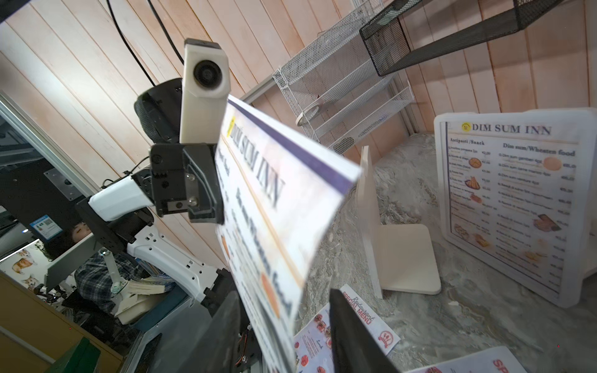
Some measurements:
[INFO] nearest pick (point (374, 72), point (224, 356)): point (224, 356)
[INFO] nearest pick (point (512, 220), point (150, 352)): point (512, 220)
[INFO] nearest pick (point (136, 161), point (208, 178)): point (208, 178)
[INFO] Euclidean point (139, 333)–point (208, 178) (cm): 96
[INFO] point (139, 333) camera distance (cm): 79
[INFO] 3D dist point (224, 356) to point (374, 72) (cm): 77
